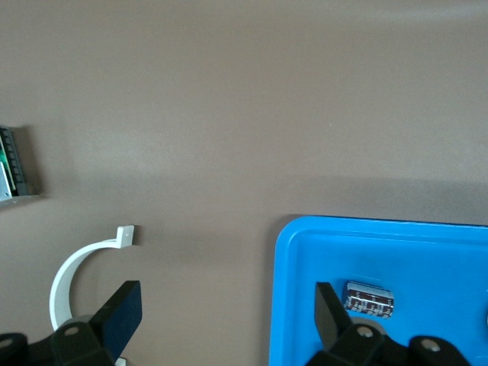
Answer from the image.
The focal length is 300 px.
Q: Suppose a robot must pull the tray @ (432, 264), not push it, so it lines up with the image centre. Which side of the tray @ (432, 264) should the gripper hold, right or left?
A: Left.
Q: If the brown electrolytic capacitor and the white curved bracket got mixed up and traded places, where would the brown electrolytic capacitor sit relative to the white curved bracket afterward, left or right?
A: Left.
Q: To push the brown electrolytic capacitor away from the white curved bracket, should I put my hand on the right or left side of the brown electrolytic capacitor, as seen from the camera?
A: Left.
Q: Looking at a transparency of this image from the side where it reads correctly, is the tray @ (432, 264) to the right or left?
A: Right.
